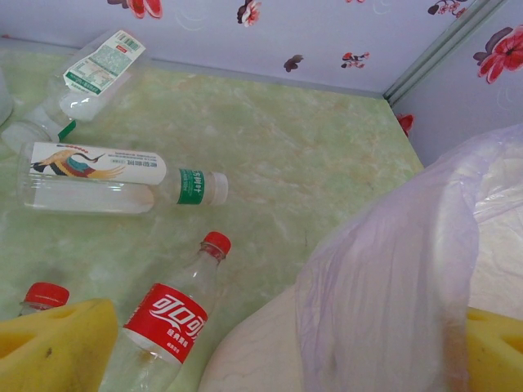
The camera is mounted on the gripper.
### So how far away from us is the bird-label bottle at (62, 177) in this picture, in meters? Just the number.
0.291

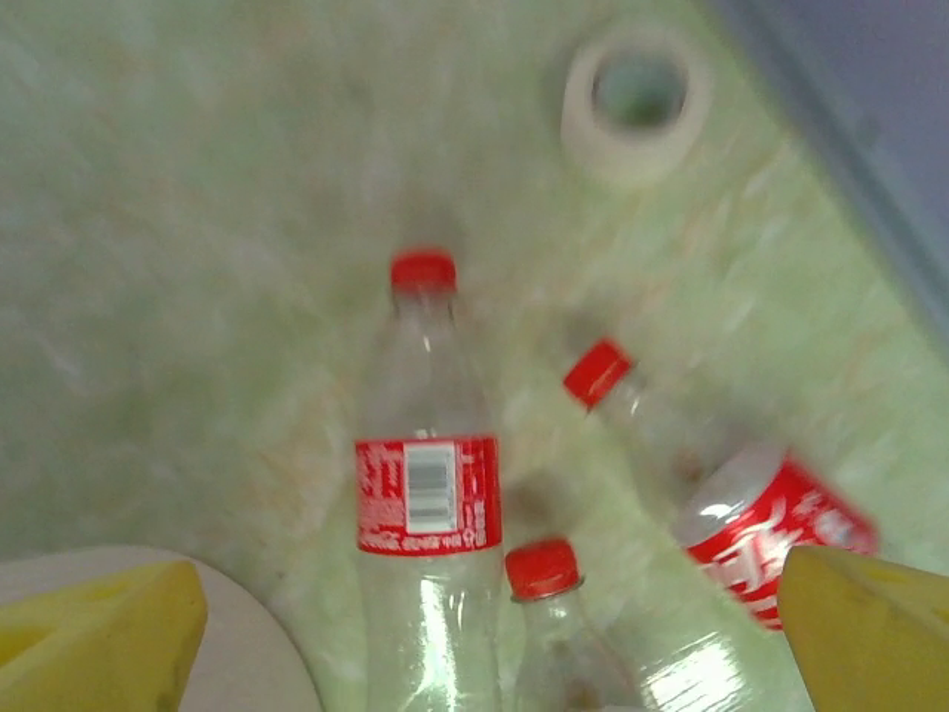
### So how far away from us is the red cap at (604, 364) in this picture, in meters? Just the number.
0.244

